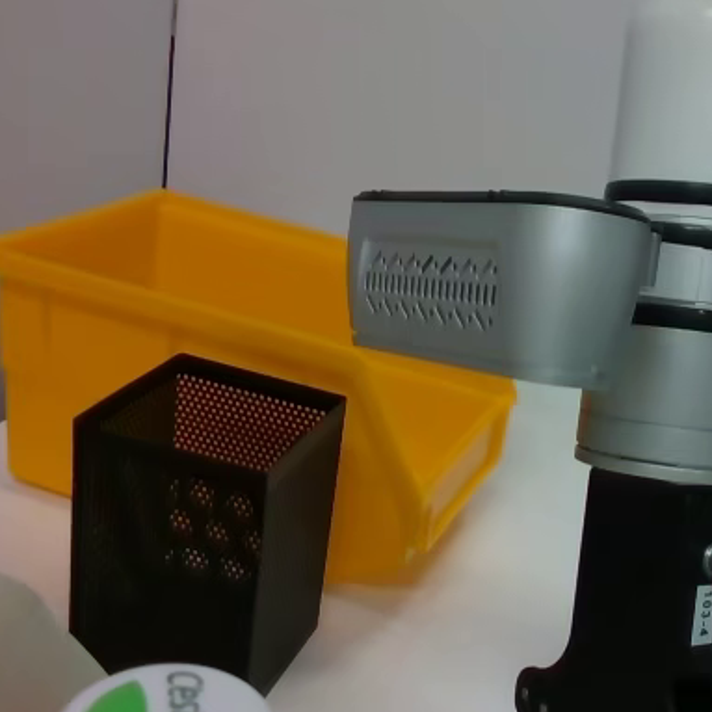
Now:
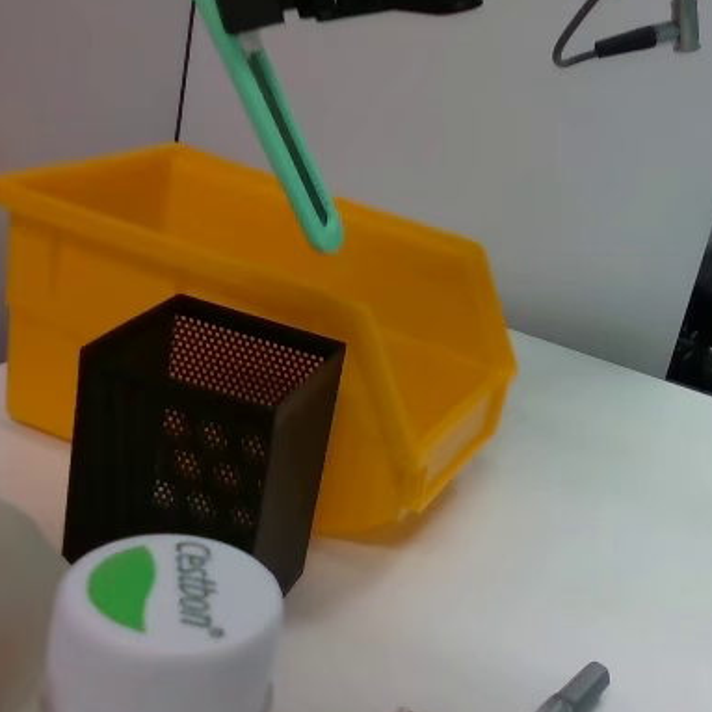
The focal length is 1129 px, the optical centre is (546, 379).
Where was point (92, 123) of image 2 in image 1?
[78, 170]
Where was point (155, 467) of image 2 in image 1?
[157, 534]
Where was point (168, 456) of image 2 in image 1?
[169, 522]
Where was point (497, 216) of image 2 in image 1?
hidden
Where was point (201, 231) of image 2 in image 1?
[193, 276]
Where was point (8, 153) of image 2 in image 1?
out of view
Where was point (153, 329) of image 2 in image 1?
[152, 390]
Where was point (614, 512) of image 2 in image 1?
hidden
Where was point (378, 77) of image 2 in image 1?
[362, 103]
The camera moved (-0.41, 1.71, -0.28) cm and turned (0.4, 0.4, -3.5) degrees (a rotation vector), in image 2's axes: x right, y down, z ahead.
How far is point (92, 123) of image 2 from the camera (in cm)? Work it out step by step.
Match in image 1: (78, 170)
Lens distortion: small
Corrected for the turn = (78, 170) rotated by (-0.4, -0.4, 3.5) degrees = (83, 149)
Shift in y = 149 - 123 = 26 px
Pixels from centre = 149 - 379 = -230 px
Depth = (focal length × move down - pixels from centre × move ahead) / shift = (1129 × 1.71 - (-230) × (-0.28)) / 26 = (1930.59 - 64.4) / 26 = 1866.19 / 26 = 71.8 cm
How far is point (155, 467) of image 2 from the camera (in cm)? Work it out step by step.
Match in image 1: (157, 534)
Lens distortion: small
Corrected for the turn = (157, 534) rotated by (-0.4, -0.4, 3.5) degrees = (139, 518)
Shift in y = 518 - 467 = 51 px
Pixels from centre = 518 - 379 = 139 px
Depth = (focal length × move down - pixels from centre × move ahead) / shift = (1129 × 1.71 - 139 × (-0.28)) / 51 = (1930.59 - (-38.92)) / 51 = 1969.51 / 51 = 38.6 cm
